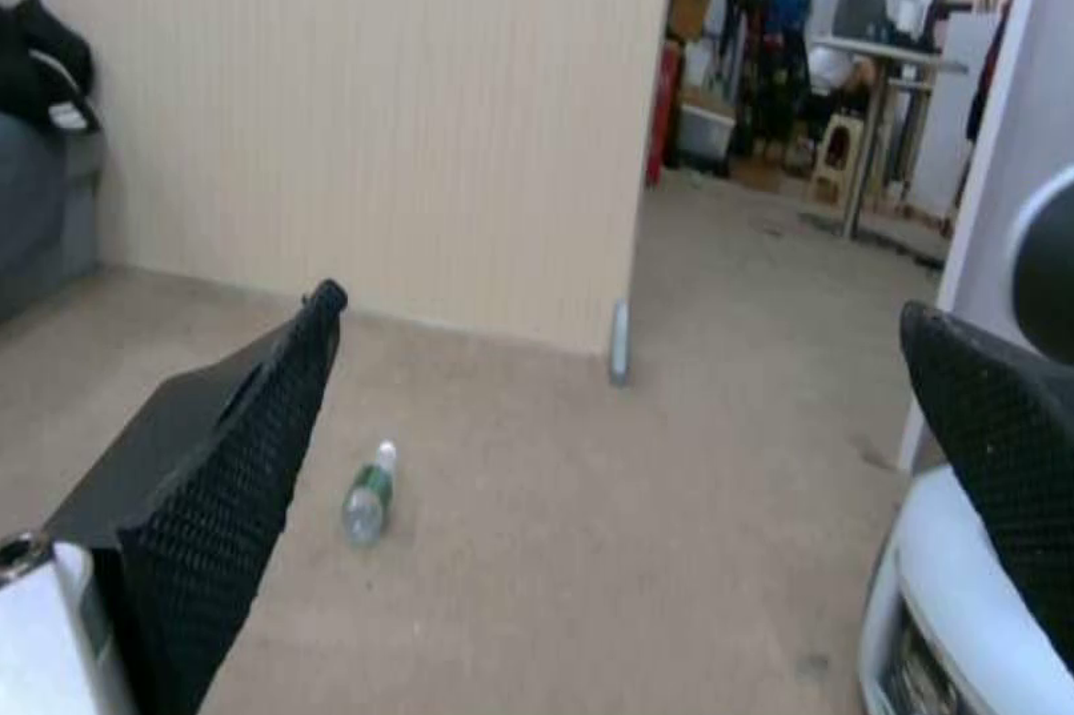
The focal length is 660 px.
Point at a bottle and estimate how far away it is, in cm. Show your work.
Location: (369, 495)
Edges: (358, 545), (382, 441)
Apparent size = √((382 - 358)² + (545 - 441)²) = 107 px
Physical size ≈ 15.0 cm
Depth = focal length · physical size / apparent size = 660 · 15.0 / 107 = 92.5 cm
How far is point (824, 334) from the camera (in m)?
1.994
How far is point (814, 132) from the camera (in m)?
5.164
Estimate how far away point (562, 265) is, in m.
1.508
